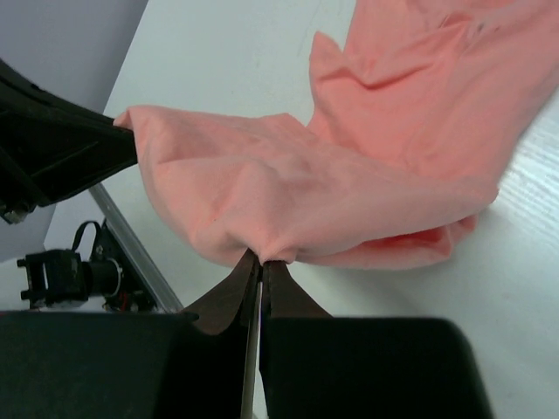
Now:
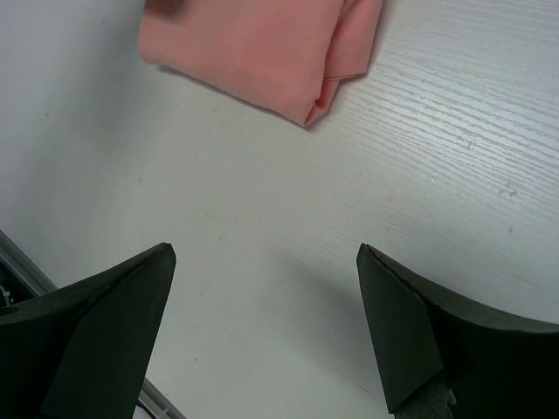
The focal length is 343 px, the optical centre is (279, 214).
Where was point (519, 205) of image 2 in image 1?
out of view
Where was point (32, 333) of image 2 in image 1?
on the gripper
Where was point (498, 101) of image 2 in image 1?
out of view
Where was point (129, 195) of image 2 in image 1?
hidden
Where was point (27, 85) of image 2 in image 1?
[173, 96]
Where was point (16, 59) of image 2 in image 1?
[167, 71]
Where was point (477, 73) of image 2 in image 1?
out of view
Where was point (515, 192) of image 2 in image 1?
out of view
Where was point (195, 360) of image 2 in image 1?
hidden
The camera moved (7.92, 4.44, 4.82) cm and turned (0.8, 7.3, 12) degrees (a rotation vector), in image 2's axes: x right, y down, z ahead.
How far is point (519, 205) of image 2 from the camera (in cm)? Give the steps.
Same point in image 1: out of view, so can't triangulate
Depth by eye ≈ 21.1 cm
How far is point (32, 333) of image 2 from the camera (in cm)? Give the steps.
Same point in image 1: it moves with the camera, so can't triangulate
Depth by eye ≈ 6.4 cm
